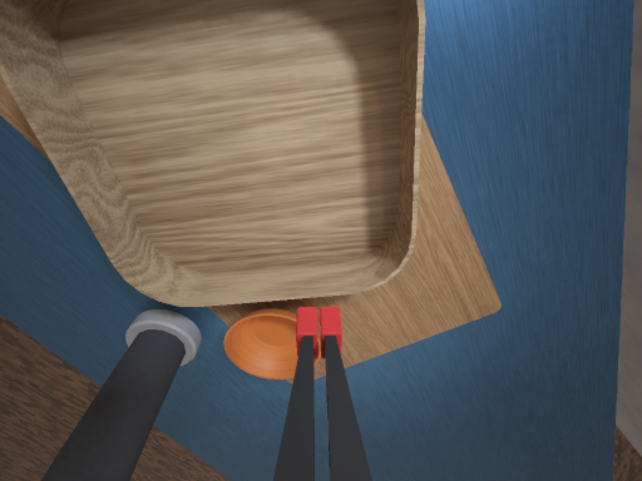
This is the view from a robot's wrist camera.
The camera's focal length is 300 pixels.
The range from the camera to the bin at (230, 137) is 26.4 centimeters.
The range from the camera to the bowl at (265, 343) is 40.1 centimeters.
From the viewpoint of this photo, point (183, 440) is 55.0 centimeters away.
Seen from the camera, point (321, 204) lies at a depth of 29.6 centimeters.
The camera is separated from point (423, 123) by 25.8 centimeters.
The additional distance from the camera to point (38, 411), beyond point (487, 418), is 151.0 centimeters.
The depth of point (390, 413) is 49.3 centimeters.
